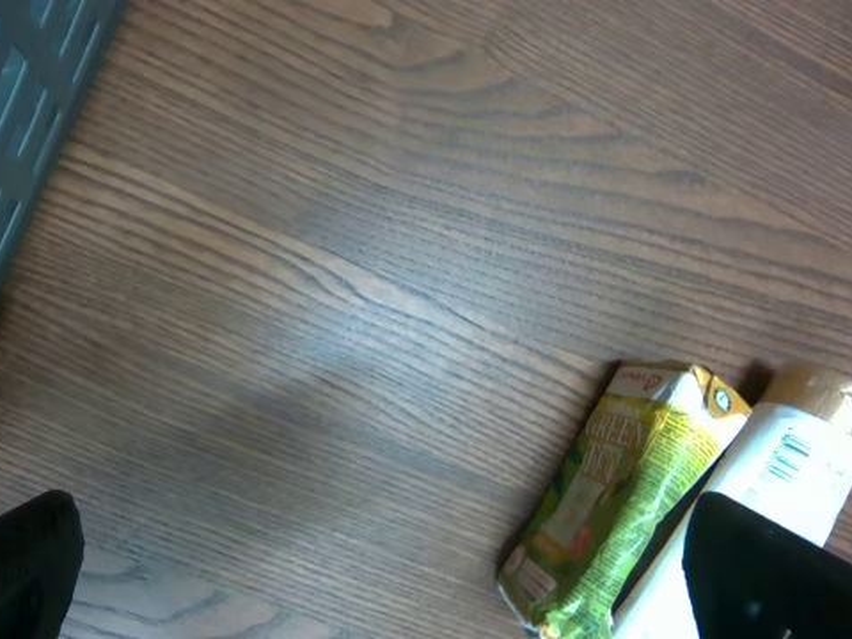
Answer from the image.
### What's the distance from the claw tips to the green packet at <668, 416>? Reply in plain English.
7.6 in.

